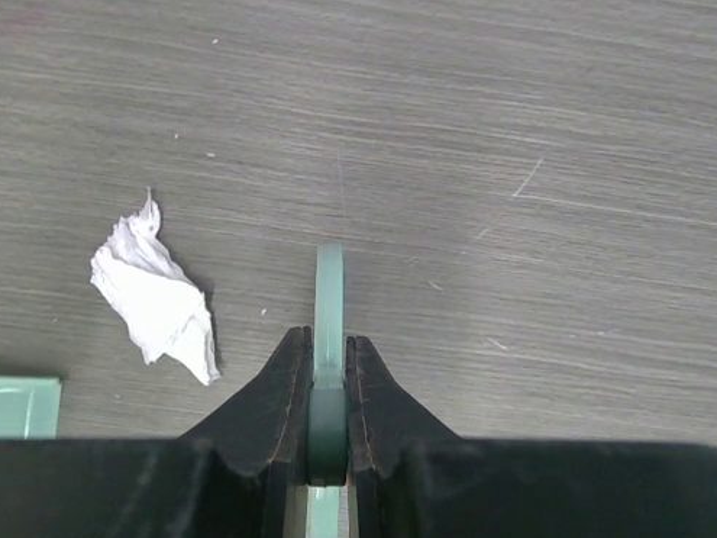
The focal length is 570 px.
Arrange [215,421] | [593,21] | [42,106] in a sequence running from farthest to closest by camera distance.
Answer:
[593,21]
[42,106]
[215,421]

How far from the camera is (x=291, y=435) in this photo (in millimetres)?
82

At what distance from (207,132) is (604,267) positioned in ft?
0.77

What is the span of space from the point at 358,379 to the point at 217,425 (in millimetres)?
31

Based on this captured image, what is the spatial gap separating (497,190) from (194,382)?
198mm

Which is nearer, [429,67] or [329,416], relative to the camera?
[329,416]

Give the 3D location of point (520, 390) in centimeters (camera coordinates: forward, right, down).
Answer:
(31.7, 9.0, 6.8)

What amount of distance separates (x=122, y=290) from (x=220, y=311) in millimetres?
54

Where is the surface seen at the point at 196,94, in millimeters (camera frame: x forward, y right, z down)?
(311, -90, -96)

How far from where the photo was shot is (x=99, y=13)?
1.013ft

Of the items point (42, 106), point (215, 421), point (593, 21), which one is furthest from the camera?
point (593, 21)

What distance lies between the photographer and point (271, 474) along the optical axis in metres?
0.06

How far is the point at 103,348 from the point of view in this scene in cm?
30.1

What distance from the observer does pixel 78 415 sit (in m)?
0.30

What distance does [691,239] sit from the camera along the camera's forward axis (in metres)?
0.33

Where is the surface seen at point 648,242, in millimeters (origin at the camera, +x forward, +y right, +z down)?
(327, 165, -15)

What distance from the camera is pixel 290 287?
0.31 m

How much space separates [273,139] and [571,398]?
0.721ft

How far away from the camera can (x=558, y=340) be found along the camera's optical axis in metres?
0.32

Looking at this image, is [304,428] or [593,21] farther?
[593,21]

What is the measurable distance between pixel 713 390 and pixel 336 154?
0.828 ft

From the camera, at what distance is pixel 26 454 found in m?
0.03

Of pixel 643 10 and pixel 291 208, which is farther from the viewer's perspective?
pixel 643 10
